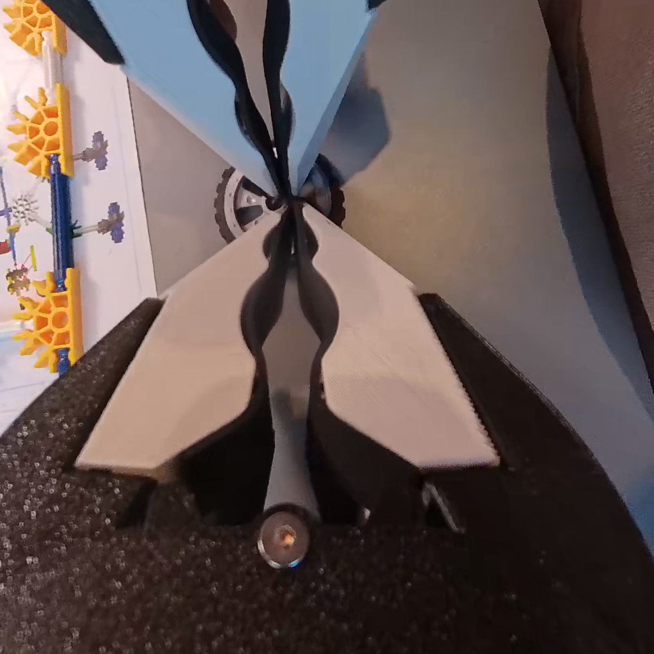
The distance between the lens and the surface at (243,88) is 10.1 centimetres.
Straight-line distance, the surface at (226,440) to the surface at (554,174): 13.8 centimetres.
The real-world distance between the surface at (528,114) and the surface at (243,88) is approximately 10.2 centimetres.
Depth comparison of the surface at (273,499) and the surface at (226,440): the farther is the surface at (273,499).
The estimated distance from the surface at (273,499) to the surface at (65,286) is 10.6 centimetres.
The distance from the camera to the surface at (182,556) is 5.4 centimetres.
